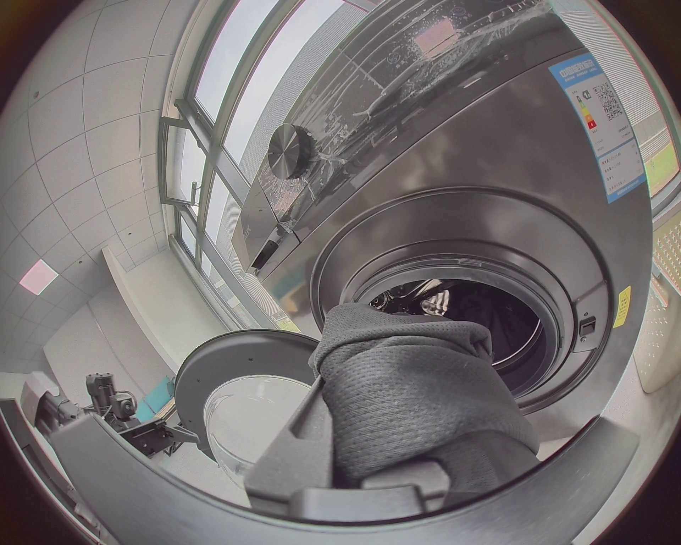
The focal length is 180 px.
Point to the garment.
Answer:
(411, 391)

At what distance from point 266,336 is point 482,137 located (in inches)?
15.31

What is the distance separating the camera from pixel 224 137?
119.7 cm

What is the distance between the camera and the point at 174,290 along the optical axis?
106.41 inches

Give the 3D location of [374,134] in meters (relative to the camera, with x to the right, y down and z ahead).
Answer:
(0.027, -0.110, 0.127)

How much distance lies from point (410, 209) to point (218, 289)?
3.932 metres

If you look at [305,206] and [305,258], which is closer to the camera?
[305,206]

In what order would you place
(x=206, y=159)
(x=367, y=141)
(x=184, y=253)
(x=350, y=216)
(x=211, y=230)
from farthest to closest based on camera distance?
(x=184, y=253) > (x=211, y=230) > (x=206, y=159) > (x=350, y=216) > (x=367, y=141)

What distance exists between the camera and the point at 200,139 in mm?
1143

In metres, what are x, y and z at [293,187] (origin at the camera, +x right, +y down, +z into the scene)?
(-0.054, -0.095, 0.195)

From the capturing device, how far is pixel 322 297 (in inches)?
12.03

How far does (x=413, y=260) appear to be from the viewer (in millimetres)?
185

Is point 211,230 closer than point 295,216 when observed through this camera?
No

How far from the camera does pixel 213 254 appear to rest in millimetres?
2303

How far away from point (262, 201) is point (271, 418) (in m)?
0.374

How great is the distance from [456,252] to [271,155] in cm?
22.1

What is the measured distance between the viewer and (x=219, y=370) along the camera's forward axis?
282 mm

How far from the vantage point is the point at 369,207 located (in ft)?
0.568
